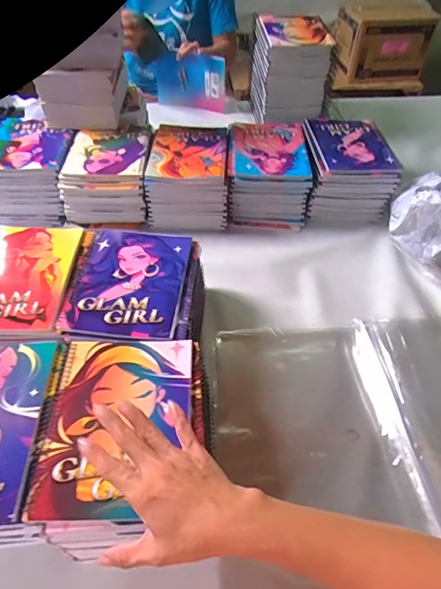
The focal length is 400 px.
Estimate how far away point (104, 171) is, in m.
0.773
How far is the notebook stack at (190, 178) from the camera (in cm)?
82.9
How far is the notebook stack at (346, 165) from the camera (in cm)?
85.6
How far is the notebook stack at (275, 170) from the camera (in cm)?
83.7
